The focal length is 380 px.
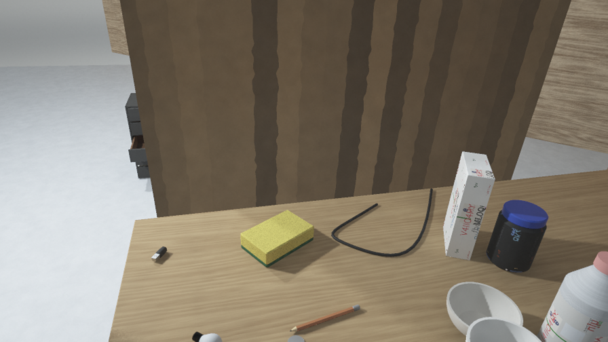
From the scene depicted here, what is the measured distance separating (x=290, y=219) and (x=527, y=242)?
393 mm

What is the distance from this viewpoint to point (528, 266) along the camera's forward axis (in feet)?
2.100

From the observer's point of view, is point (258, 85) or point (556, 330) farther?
point (258, 85)

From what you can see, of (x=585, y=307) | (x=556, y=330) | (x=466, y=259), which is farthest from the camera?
(x=466, y=259)

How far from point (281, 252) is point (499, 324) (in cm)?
33.6

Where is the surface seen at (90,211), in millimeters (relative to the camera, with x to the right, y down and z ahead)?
(-1053, 199, 1893)

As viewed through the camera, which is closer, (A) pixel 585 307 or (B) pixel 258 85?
(A) pixel 585 307

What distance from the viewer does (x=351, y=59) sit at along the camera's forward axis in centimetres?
102.9

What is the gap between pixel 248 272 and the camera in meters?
0.625

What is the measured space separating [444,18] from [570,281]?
794mm

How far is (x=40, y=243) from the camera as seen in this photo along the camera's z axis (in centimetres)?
166.5

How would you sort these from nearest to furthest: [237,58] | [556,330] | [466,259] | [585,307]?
[585,307], [556,330], [466,259], [237,58]

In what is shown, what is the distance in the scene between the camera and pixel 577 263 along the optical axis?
676mm

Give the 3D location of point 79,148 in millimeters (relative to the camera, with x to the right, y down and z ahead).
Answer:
(-1472, -149, 2512)

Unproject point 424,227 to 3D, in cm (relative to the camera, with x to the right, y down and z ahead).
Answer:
(23.4, 11.0, 74.4)

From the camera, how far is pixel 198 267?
0.632 meters

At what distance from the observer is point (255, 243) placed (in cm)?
64.2

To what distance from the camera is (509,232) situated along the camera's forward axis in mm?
620

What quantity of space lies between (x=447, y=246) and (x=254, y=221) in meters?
0.359

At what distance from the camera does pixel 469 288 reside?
1.872 ft

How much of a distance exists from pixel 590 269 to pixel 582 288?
0.025 m
